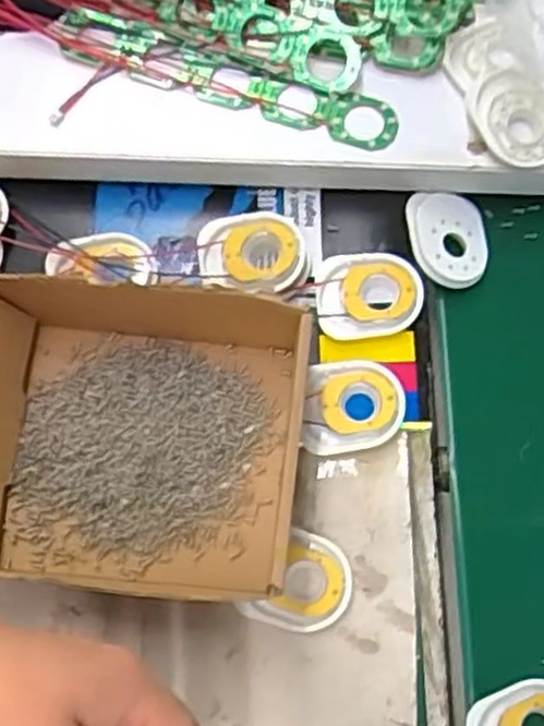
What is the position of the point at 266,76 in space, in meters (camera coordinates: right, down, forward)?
(-0.002, -0.157, 0.452)

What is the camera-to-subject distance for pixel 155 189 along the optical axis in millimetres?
471

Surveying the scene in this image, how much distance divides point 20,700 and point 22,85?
33.5 cm

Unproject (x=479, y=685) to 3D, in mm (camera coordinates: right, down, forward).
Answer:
(104, 162, 386)

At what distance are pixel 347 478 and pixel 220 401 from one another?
0.077m

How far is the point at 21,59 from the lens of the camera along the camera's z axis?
0.461m

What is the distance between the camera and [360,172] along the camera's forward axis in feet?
1.463

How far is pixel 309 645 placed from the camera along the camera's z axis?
389mm

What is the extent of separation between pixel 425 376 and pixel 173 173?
17.9cm

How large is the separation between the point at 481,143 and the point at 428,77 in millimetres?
48

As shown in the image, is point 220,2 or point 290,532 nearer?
point 290,532

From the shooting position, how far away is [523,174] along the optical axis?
44.2 cm

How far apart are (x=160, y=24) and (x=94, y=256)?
0.135 meters

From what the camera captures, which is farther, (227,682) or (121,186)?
(121,186)

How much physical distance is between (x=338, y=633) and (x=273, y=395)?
12.5 cm

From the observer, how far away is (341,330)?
435mm

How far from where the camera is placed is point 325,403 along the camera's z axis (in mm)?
418

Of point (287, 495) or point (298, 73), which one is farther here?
point (298, 73)

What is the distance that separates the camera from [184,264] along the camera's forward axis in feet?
1.487

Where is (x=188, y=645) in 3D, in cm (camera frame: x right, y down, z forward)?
(-4.1, 14.1, 39.4)

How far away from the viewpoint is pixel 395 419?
41.4cm
